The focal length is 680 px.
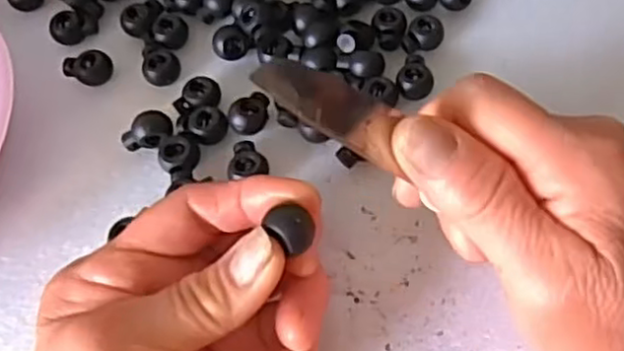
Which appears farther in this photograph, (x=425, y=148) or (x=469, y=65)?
(x=469, y=65)

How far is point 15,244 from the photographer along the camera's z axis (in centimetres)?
32.2

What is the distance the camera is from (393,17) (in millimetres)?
336

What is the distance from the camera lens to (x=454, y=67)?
0.327m

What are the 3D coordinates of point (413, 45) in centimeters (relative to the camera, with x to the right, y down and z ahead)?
(5.2, -6.4, 33.0)

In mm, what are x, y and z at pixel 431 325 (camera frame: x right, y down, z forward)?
(49, 59, 274)

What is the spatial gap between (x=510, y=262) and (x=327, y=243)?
119mm

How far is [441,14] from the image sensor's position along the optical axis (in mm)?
345

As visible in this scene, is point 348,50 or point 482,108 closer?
point 482,108

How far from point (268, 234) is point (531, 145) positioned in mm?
89

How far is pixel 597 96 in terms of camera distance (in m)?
0.310

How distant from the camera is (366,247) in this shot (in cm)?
29.7

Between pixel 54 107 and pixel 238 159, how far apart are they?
103 mm

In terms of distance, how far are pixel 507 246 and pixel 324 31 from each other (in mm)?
176

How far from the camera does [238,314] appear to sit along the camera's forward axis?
22.9 cm

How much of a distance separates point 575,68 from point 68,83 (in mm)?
249

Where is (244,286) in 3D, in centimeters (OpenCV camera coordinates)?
(-2.0, 3.5, 22.9)

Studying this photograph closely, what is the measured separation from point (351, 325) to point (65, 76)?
0.188 meters

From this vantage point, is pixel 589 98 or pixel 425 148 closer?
pixel 425 148

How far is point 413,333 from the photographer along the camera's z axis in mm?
274

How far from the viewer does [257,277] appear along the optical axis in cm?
22.9
